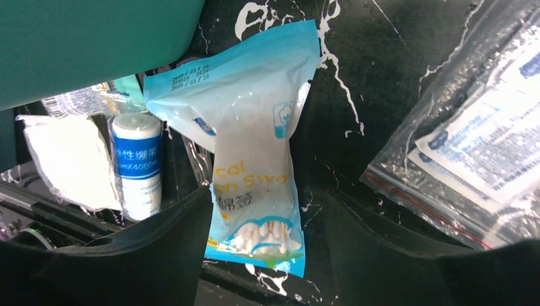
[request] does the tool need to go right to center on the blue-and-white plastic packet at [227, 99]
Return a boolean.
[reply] false
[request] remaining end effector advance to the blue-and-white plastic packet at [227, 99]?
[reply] The along-axis distance from the fingertips to the blue-and-white plastic packet at [227, 99] works out to 0.8 in.
